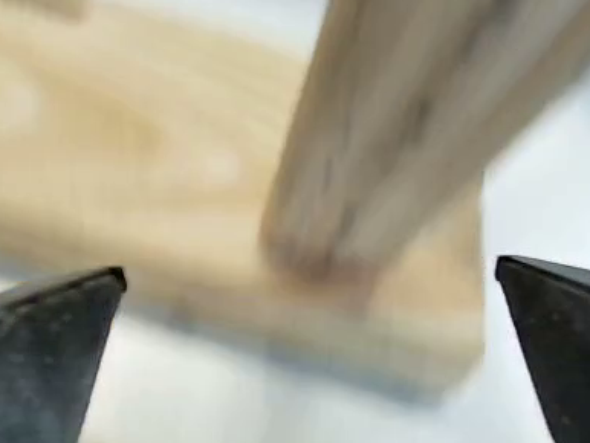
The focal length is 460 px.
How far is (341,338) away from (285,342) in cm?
1.8

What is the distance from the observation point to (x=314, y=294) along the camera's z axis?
13.7 cm

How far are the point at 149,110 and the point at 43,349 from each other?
0.127m

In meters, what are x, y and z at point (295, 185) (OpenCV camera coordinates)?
(0.000, -0.009, 0.123)

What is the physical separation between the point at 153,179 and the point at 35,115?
1.94 inches

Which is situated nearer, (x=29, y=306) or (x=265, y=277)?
(x=29, y=306)

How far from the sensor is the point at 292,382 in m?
0.136

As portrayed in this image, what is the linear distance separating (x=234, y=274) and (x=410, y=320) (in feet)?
0.179

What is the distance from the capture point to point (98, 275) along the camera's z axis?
89 mm

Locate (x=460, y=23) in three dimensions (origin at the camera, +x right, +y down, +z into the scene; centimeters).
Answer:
(2.7, -3.2, 7.7)

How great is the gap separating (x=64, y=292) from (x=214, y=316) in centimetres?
6.8

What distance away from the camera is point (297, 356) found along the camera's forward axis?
5.62 inches

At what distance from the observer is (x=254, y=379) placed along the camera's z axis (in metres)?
0.134

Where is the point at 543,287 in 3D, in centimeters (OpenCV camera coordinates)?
(4.4, 1.2, 8.2)

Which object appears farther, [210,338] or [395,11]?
[210,338]

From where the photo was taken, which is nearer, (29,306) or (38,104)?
(29,306)

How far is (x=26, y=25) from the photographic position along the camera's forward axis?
0.199 meters

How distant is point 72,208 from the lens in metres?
0.139

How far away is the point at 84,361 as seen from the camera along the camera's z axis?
0.262 feet

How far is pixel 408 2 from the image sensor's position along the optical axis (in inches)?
3.10
